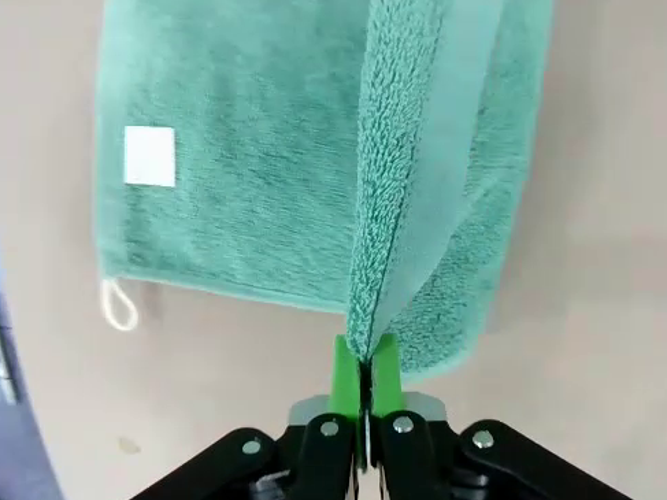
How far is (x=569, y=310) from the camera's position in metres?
0.234

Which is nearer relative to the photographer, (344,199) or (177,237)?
(344,199)

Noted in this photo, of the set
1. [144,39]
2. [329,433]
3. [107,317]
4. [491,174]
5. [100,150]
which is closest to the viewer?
[329,433]

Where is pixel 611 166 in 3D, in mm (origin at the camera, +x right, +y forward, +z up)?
(131, 206, 39)

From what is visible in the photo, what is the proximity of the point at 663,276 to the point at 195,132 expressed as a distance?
0.253m

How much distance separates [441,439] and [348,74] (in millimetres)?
165

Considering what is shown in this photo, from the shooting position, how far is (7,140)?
27.0 cm

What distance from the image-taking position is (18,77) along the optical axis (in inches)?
9.98

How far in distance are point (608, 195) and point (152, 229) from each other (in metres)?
0.238

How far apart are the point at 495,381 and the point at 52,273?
0.929 feet

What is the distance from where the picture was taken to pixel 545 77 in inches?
7.85

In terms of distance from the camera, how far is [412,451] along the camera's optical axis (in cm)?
9.3

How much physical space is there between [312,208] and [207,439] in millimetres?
182

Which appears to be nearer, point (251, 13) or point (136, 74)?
point (251, 13)

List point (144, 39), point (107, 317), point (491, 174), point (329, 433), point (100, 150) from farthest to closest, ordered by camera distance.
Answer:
point (107, 317)
point (100, 150)
point (144, 39)
point (491, 174)
point (329, 433)

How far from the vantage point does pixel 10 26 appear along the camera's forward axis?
24.4 cm

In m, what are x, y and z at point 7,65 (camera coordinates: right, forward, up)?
(-0.210, 0.253, 0.114)

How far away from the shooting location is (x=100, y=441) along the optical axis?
0.343m

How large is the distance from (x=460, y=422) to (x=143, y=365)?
7.91 inches

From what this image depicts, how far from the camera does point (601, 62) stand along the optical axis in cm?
19.1

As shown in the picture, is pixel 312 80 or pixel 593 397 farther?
pixel 593 397

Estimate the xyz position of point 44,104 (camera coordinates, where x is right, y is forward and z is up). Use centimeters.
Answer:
(-17.5, 25.5, 8.5)

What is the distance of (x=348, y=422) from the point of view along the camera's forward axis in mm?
106
